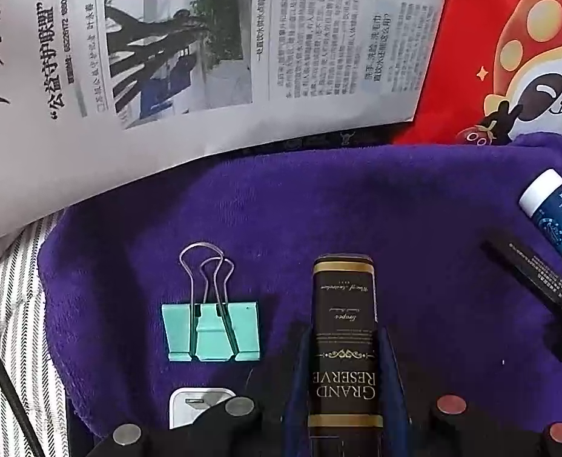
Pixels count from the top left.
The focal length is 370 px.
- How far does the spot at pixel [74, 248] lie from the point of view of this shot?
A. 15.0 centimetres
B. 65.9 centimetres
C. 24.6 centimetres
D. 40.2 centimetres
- A
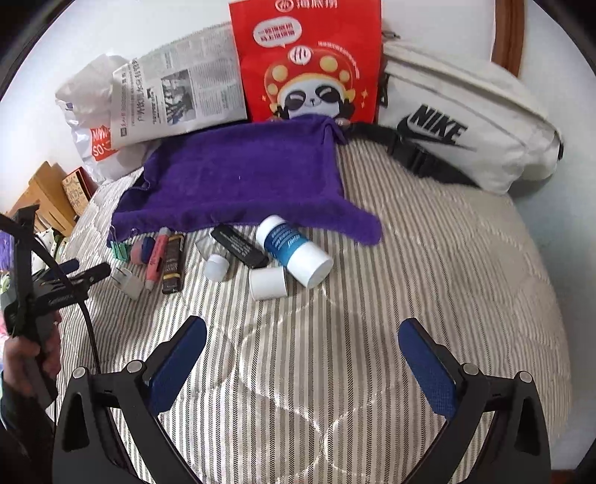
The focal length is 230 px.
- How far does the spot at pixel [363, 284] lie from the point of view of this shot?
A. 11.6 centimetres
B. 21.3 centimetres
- B
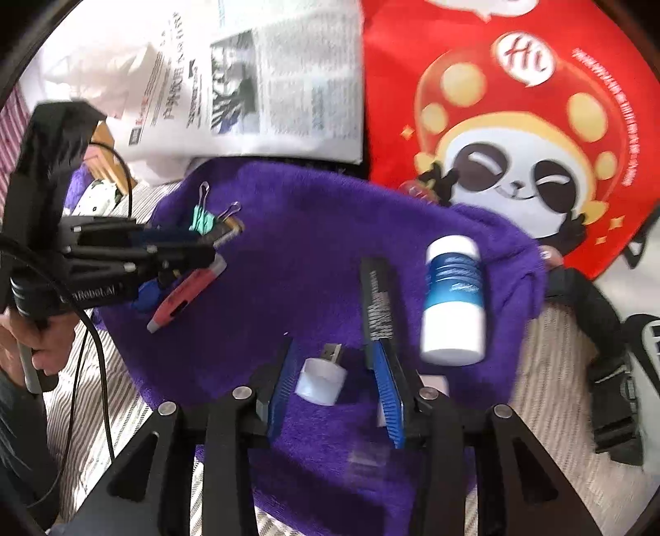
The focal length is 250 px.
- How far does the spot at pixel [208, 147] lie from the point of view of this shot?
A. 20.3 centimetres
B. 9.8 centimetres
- A
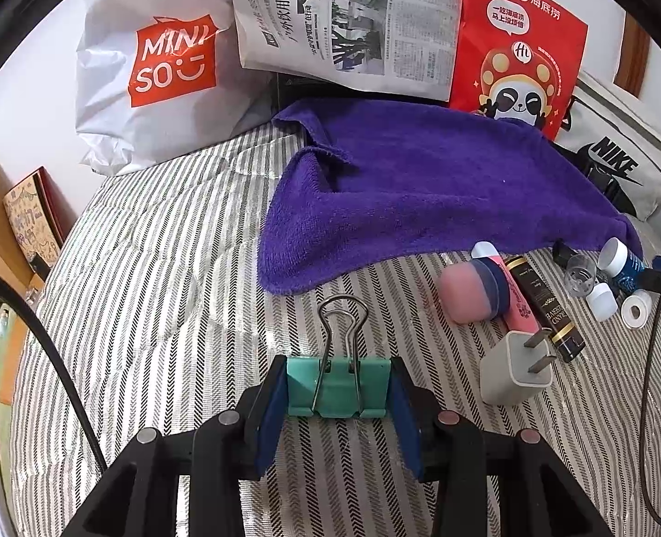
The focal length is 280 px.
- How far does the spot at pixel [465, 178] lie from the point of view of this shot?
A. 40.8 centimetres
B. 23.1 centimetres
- B
